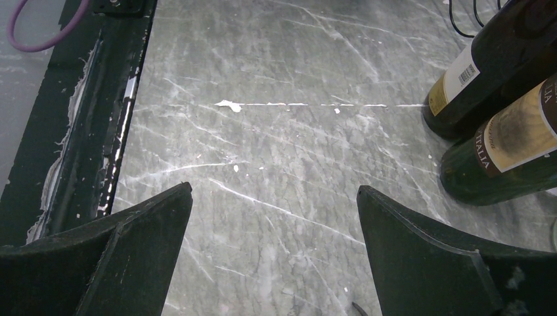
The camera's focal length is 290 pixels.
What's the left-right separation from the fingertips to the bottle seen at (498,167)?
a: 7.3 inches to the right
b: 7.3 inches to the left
a

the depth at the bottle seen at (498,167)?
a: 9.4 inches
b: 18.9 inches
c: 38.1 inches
a

